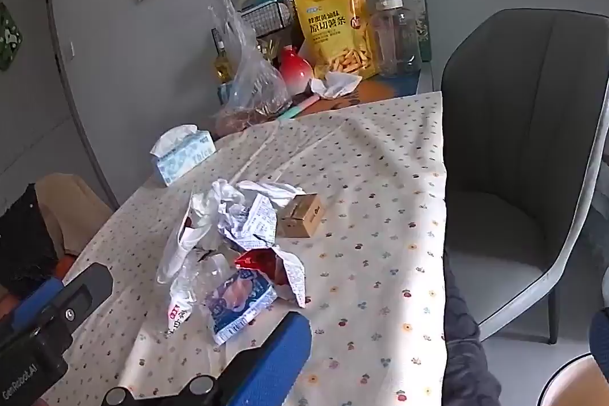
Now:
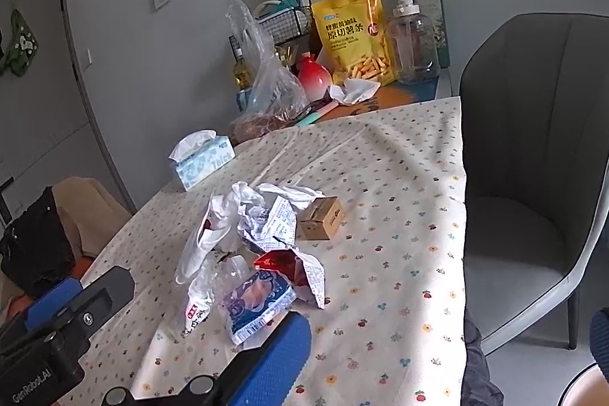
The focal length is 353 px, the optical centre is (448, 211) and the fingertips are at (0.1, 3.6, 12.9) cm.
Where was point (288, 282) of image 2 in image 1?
[268, 281]
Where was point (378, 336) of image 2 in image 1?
[358, 336]
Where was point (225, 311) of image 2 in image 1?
[206, 310]
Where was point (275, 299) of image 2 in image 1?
[256, 298]
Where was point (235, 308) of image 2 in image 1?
[216, 307]
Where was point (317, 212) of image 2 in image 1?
[297, 210]
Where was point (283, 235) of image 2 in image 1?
[263, 233]
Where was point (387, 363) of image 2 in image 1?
[368, 363]
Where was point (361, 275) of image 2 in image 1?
[340, 274]
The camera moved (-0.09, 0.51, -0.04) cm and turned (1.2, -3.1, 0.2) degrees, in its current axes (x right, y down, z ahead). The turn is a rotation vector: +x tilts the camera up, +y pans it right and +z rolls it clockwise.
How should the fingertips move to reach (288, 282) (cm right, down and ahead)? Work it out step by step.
In image 1: (268, 281)
Lens distortion: too large to triangulate
Estimated depth ≈ 27.9 cm
Right of the camera ≈ -13.9 cm
Down from the camera ≈ 6.1 cm
From the fingertips = (right, down, depth) − fingertips = (-13.9, 6.1, 27.9) − (0.1, 3.6, 12.9) = (-14.0, 2.5, 15.0) cm
Between the fingers? no
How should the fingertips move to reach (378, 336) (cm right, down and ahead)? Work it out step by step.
In image 1: (358, 336)
Lens distortion: small
Corrected for the turn = (358, 336) rotated by (-1.2, 3.1, -0.2) degrees = (378, 343)
Shift in y = 343 − 336 = 7 px, too small to triangulate
Estimated depth ≈ 24.6 cm
Right of the camera ≈ -5.2 cm
Down from the camera ≈ 9.3 cm
From the fingertips = (right, down, depth) − fingertips = (-5.2, 9.3, 24.6) − (0.1, 3.6, 12.9) = (-5.3, 5.7, 11.7) cm
Between the fingers? no
